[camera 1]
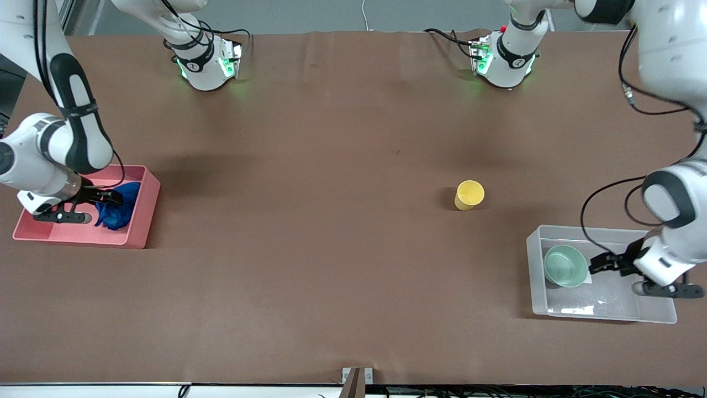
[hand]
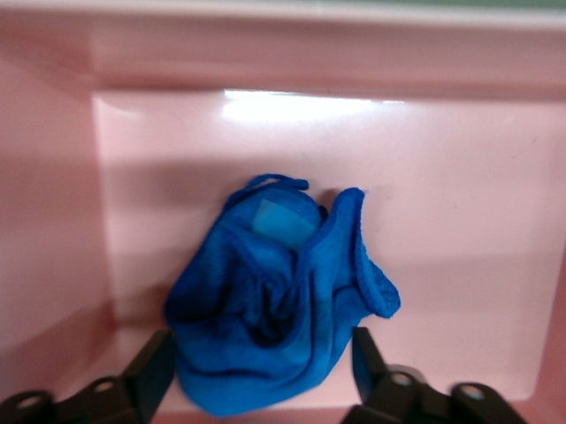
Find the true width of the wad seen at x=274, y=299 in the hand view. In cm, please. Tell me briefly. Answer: Around 12.8 centimeters, I'd say.
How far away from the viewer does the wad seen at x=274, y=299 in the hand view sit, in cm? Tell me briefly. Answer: 19.7 centimeters from the camera.
